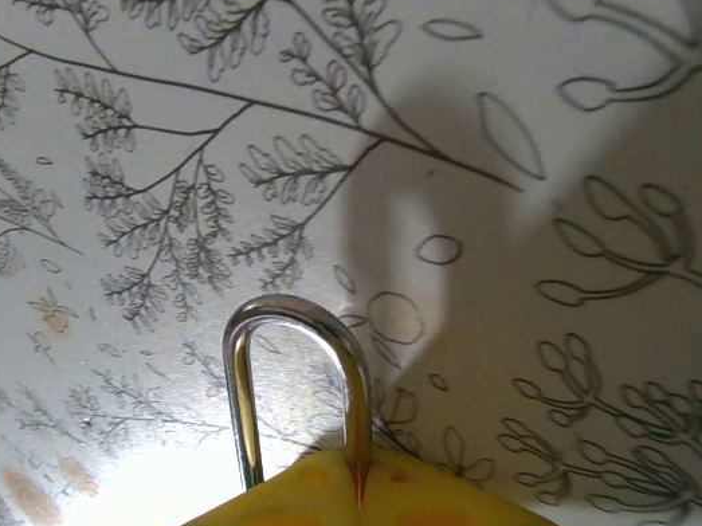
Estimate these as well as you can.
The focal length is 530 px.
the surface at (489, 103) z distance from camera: 58 mm
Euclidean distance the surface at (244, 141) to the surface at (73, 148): 42 mm
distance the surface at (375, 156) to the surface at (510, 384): 36 mm
